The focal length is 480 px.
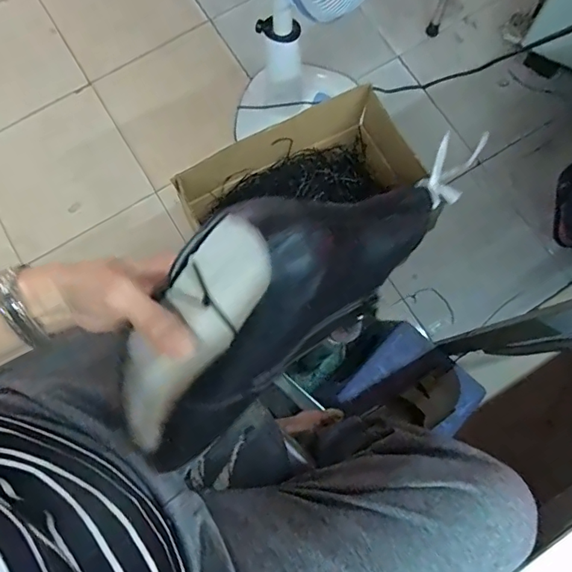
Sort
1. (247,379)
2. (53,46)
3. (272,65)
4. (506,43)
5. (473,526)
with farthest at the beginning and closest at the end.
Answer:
1. (53,46)
2. (506,43)
3. (272,65)
4. (473,526)
5. (247,379)

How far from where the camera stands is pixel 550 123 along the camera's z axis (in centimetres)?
136.6

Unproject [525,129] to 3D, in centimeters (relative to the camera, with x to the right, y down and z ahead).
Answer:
(68.7, -44.8, 138.2)

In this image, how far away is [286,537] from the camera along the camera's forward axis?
430mm

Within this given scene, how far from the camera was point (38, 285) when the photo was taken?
0.318 meters

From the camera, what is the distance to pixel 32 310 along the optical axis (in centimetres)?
31.9

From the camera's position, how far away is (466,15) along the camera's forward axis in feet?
4.905

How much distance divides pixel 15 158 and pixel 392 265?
140.7cm

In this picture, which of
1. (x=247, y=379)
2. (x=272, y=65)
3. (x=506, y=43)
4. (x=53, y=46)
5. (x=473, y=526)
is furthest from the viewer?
(x=53, y=46)

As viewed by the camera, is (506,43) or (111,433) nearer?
(111,433)

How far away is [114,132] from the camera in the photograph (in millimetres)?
1413

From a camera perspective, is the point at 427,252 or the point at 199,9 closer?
the point at 427,252

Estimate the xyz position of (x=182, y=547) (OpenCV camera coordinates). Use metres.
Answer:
(-0.087, 0.222, 0.408)

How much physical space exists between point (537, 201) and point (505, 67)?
402 mm

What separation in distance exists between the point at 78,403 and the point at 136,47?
4.362 feet

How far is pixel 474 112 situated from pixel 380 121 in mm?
489

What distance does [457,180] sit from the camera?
1294 mm

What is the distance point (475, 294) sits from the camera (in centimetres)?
121.3

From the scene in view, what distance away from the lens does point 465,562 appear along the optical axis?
385 millimetres

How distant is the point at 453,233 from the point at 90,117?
3.547 feet

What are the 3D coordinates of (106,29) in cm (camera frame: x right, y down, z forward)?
(-54.8, -78.5, 147.2)

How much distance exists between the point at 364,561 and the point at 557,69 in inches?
57.13

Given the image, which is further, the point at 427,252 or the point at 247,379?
the point at 427,252
